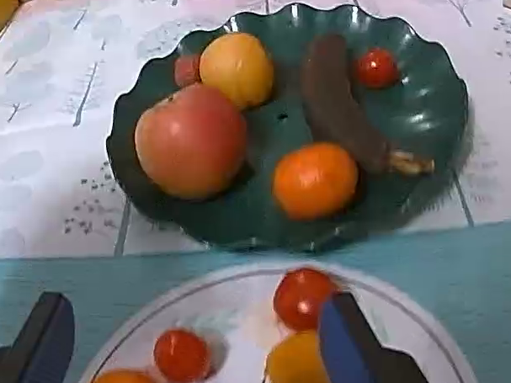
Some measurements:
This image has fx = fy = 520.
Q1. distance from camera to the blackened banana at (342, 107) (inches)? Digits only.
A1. 11.7

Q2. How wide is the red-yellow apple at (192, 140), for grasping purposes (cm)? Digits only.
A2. 6.6

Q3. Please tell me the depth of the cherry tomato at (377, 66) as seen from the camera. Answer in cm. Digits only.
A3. 33.6

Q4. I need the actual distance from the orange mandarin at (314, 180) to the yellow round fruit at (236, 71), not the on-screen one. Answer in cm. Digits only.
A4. 11.3

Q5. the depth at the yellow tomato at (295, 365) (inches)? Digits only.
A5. 8.1

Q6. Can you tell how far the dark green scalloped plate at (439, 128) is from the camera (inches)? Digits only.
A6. 11.3

